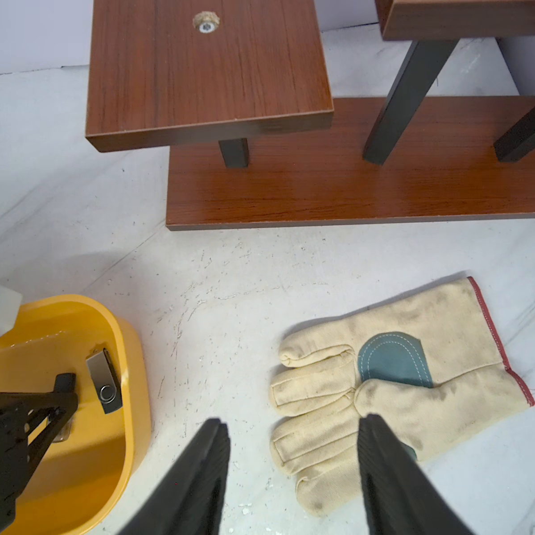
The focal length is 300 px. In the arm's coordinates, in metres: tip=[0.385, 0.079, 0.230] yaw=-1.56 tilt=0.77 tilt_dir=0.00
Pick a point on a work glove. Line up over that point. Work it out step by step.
Work glove: pixel (410, 361)
Where the gripper would land: (290, 388)
Offset right in the image ≈ 0.120 m
Offset up in the image ≈ 0.024 m
Image right, in the arm's axes = (cos(yaw), sin(yaw)) = (cos(-1.56), sin(-1.56)) = (0.011, -1.000)
Image up, in the arm's axes = (-sin(yaw), cos(yaw)) = (1.000, 0.011)
Move = offset right · image right + offset up · image up = 0.120 · (0.011, -1.000) + 0.024 · (1.000, 0.011) = (0.025, -0.120) m
Target = tip + move = (0.385, 0.079) + (0.025, -0.120) = (0.410, -0.041) m
Length of the move = √(0.025² + (-0.120)²) = 0.123 m
Lined up before the move (within 0.02 m)? 0.123 ≥ 0.02, so no
